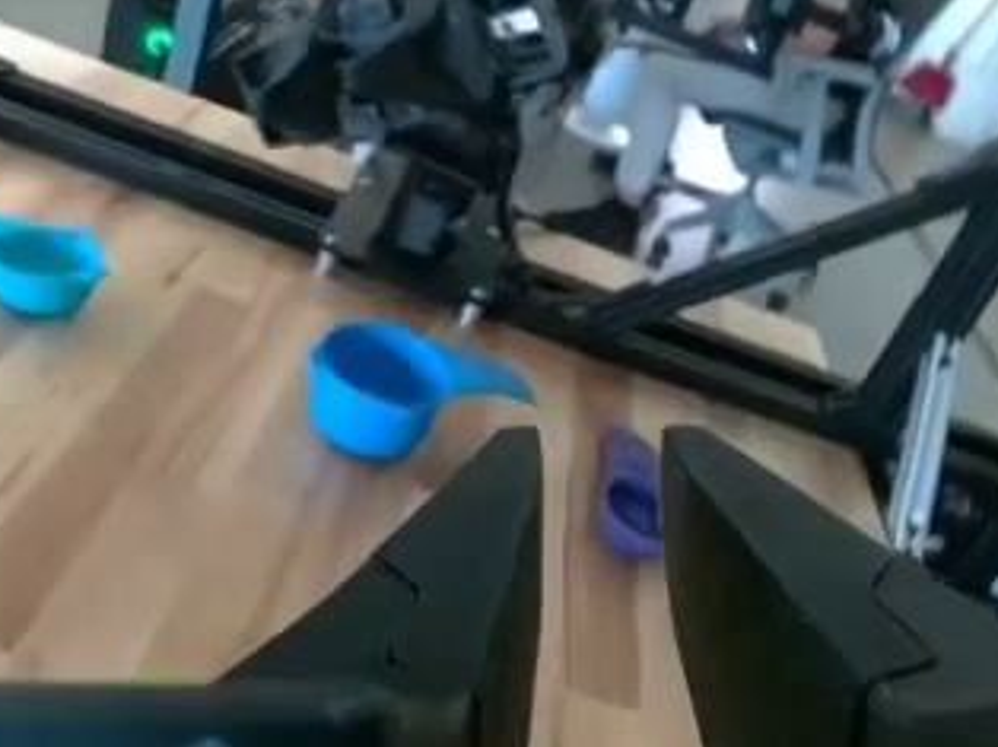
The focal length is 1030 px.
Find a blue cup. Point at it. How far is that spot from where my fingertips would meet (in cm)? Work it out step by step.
Where the fingertips would meet: pixel (614, 478), depth ≈ 11.0 cm
Blue cup: pixel (389, 373), depth ≈ 59.4 cm
Forward = object depth − fingertip depth = 59.4 − 11.0 = 48.4 cm
Right of the fingertips ≈ -8.5 cm
Down from the fingertips ≈ 2.4 cm
Total distance = √(forward² + right² + down²) = √(48.4² + (-8.5)² + 2.4²) = 49.2 cm
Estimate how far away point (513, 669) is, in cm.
6.6
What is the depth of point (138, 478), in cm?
49.6
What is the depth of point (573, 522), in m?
0.585
